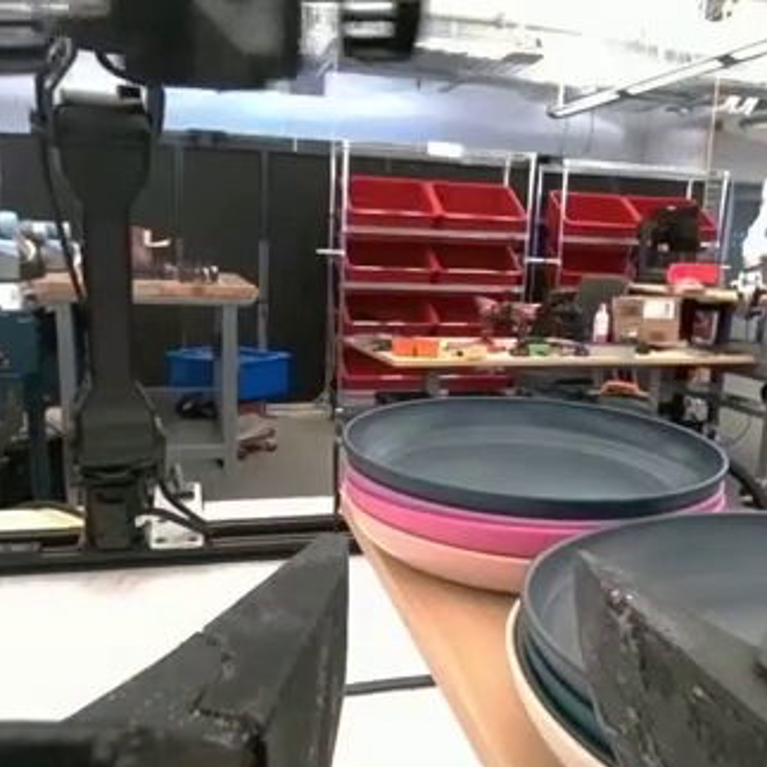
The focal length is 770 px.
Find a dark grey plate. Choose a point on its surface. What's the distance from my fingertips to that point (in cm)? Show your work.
Where the fingertips would meet: at (450, 563), depth: about 10.9 cm
Dark grey plate: at (533, 459), depth: about 42.8 cm
Forward = object depth - fingertip depth = 42.8 - 10.9 = 31.9 cm
Right of the fingertips: about 7.7 cm
Down from the fingertips: about -0.3 cm
Total distance = sqrt(forward^2 + right^2 + down^2) = sqrt(31.9^2 + 7.7^2 + (-0.3)^2) = 32.8 cm
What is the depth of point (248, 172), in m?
3.618
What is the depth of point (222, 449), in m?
3.102
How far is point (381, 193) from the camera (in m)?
3.659
